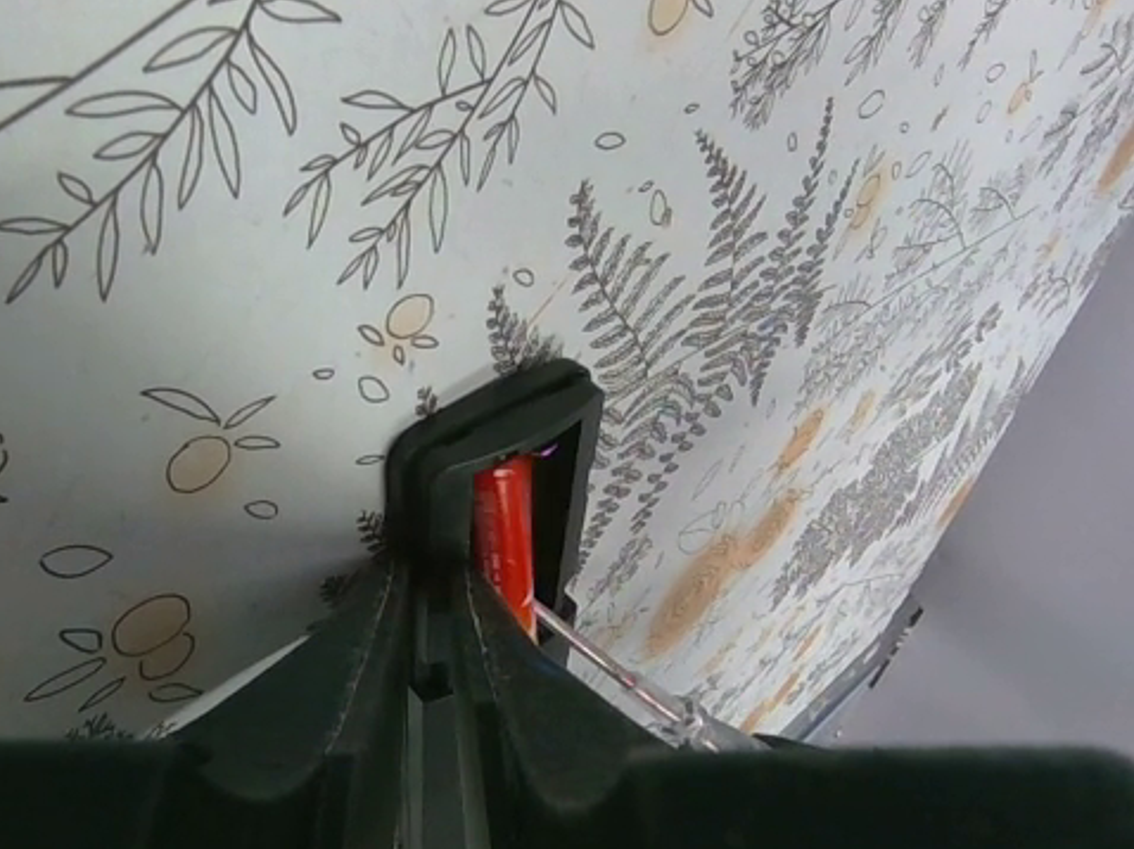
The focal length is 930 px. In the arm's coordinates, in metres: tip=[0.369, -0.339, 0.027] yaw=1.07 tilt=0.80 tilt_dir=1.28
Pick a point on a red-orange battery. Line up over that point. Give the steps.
Red-orange battery: at (506, 534)
Going straight down, the gripper lands at: (427, 585)
Offset right in the picture ≈ 0.013 m
Offset up in the picture ≈ 0.006 m
Picture right, in the arm's axes = (cos(yaw), sin(yaw)) = (cos(1.07), sin(1.07)) = (0.480, 0.877)
Picture up, in the arm's axes = (-sin(yaw), cos(yaw)) = (-0.877, 0.480)
Move = offset right · picture right + offset up · picture up = 0.013 · (0.480, 0.877) + 0.006 · (-0.877, 0.480) = (0.001, 0.014) m
Goal = tip + move = (0.369, -0.339) + (0.001, 0.014) = (0.370, -0.325) m
Length of the move = √(0.001² + 0.014²) = 0.014 m
Lined up already (within 0.02 m)? 0.014 < 0.02, so yes
